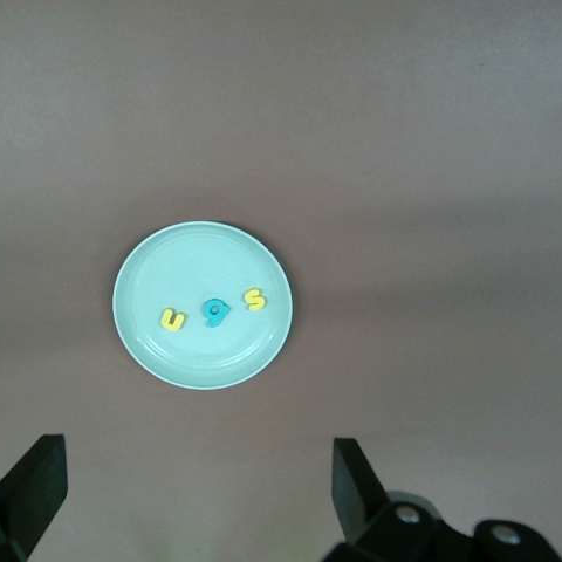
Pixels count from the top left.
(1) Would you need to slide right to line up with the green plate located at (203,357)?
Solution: no
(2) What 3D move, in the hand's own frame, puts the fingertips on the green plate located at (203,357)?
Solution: 0.9 inches to the left, 2.9 inches down, 14.7 inches forward
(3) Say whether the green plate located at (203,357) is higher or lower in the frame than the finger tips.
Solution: higher
